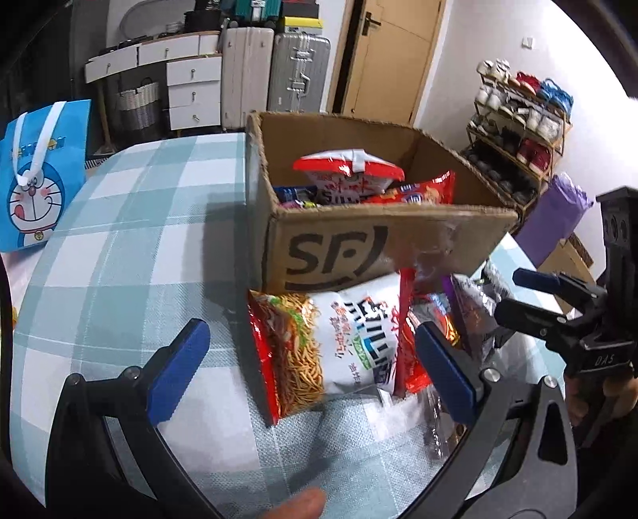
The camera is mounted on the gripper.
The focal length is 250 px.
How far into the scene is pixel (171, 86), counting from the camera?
roughly 45.8 inches

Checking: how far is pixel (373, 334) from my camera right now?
roughly 5.4 inches

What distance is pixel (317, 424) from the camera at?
roughly 5.7 inches

